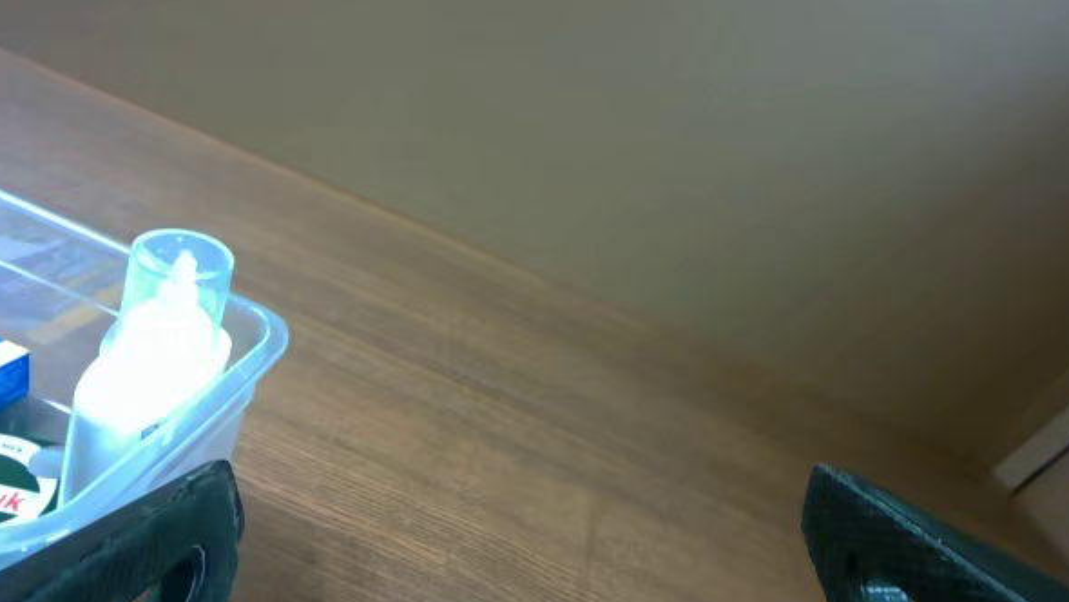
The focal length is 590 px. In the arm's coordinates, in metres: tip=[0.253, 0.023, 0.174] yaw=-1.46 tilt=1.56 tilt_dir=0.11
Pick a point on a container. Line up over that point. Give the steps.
Container: at (42, 263)
Where the gripper would land: below the picture
Error right in the picture ≈ -0.194 m
Error up in the picture ≈ 0.166 m
Picture right, in the arm's axes = (cos(yaw), sin(yaw)) = (cos(-1.46), sin(-1.46)) = (0.111, -0.994)
Picture up, in the arm's axes = (-sin(yaw), cos(yaw)) = (0.994, 0.111)
Move = error right × picture right + error up × picture up = -0.194 × (0.111, -0.994) + 0.166 × (0.994, 0.111) = (0.143, 0.211) m
New position = tip + move = (0.253, 0.023) + (0.143, 0.211) = (0.396, 0.234) m
Distance to move = √(0.143² + 0.211²) = 0.255 m
Lined up before the move (within 0.02 m)? 0.255 ≥ 0.02, so no
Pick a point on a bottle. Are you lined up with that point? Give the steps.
Bottle: at (158, 363)
Where the gripper would land: below the picture
Error right in the picture ≈ -0.102 m
Error up in the picture ≈ 0.089 m
Picture right, in the arm's axes = (cos(yaw), sin(yaw)) = (cos(-1.46), sin(-1.46)) = (0.111, -0.994)
Picture up, in the arm's axes = (-sin(yaw), cos(yaw)) = (0.994, 0.111)
Move = error right × picture right + error up × picture up = -0.102 × (0.111, -0.994) + 0.089 × (0.994, 0.111) = (0.077, 0.111) m
New position = tip + move = (0.253, 0.023) + (0.077, 0.111) = (0.330, 0.134) m
Distance to move = √(0.077² + 0.111²) = 0.135 m
Lined up (within 0.02 m)? 0.135 ≥ 0.02, so no
